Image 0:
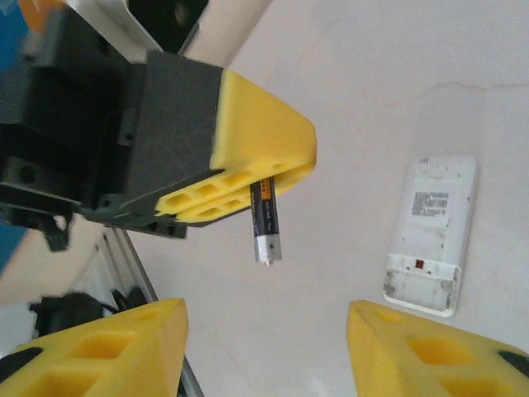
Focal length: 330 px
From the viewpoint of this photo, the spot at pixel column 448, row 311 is 233mm away.
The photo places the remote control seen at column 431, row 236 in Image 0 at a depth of 250mm.
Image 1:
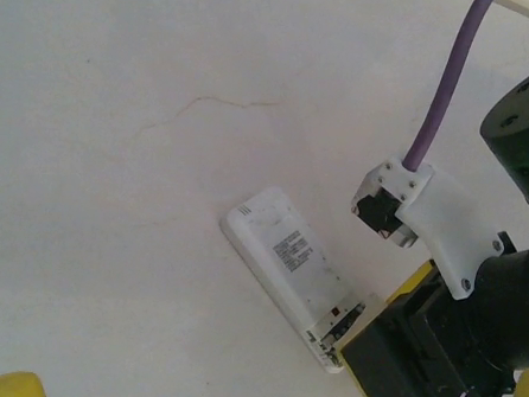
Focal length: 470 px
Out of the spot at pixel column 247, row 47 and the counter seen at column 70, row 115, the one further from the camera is the spot at pixel column 247, row 47.
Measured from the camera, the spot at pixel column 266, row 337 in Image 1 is 298mm away.
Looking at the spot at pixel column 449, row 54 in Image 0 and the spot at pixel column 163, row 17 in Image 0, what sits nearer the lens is the spot at pixel column 163, row 17 in Image 0.
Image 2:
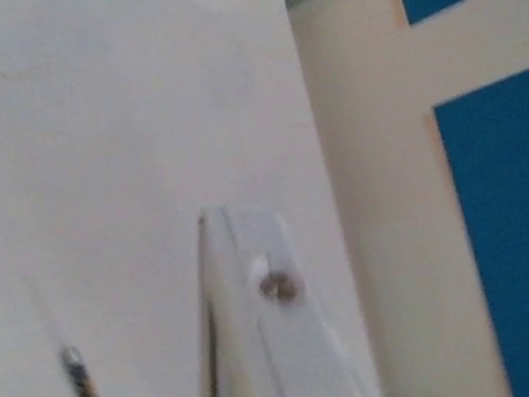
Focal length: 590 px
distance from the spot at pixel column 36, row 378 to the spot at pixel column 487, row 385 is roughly 563mm
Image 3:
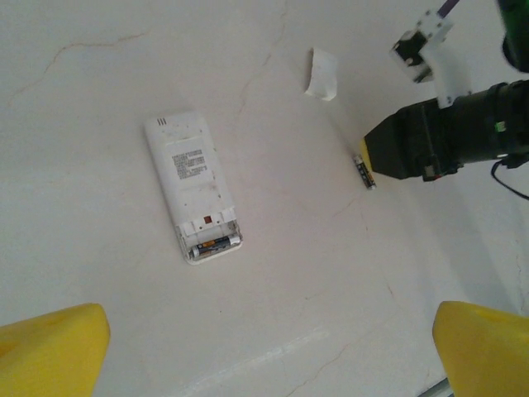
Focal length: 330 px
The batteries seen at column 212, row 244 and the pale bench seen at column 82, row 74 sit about 179mm from each other.
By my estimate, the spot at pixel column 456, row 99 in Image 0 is 299mm from the camera.
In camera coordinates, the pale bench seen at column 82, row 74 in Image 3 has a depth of 268mm.
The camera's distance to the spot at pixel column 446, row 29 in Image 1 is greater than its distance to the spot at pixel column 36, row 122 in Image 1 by 270mm.
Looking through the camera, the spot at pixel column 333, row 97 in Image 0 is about 402mm away.
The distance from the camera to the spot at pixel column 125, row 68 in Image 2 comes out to 516mm.
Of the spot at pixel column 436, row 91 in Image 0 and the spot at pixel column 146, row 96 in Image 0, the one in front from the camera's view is the spot at pixel column 146, row 96 in Image 0.
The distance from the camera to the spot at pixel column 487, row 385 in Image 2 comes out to 721mm.
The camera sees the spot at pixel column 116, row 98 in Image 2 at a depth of 496mm.
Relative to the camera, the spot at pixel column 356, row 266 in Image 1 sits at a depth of 353mm.
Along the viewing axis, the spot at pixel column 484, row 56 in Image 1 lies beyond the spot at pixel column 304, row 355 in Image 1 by 277mm.
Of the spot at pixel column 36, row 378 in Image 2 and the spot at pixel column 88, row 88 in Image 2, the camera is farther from the spot at pixel column 88, row 88 in Image 2.
